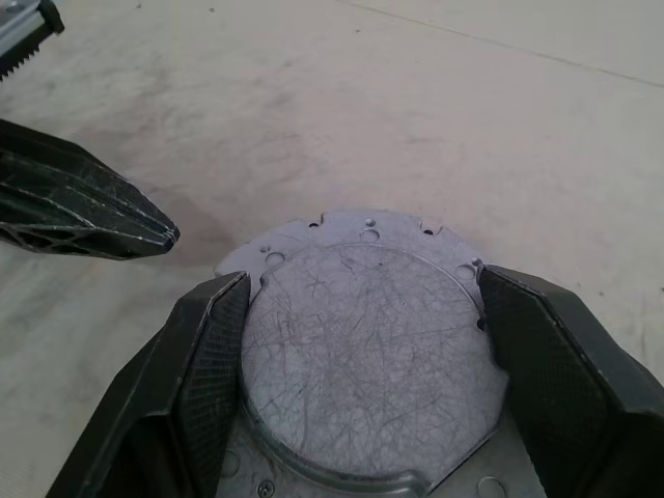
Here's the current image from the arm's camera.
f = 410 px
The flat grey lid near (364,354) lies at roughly 4 in from the camera.
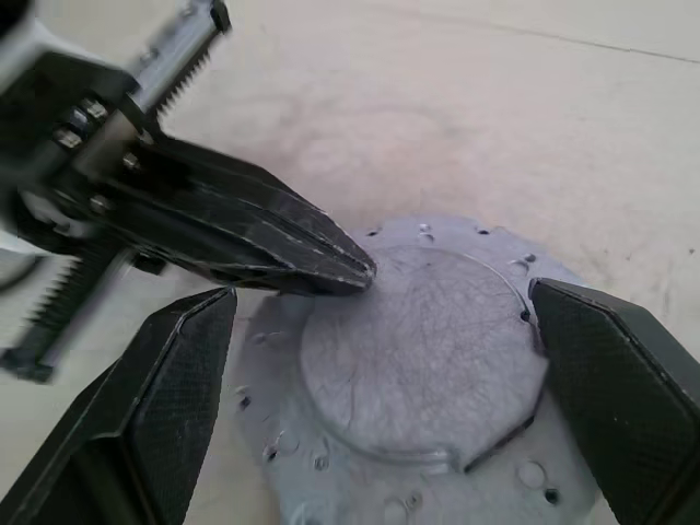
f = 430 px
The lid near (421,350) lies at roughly 4 in from the camera.
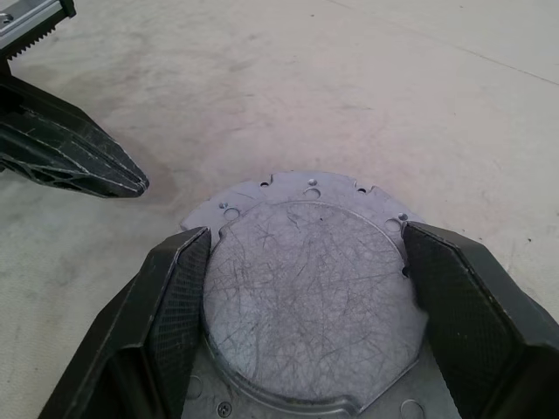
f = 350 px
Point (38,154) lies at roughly 5 in from the camera.
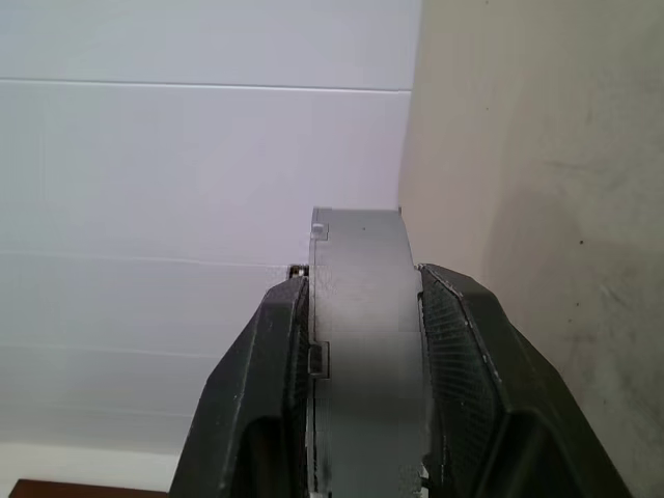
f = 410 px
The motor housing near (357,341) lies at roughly 3 in from the camera.
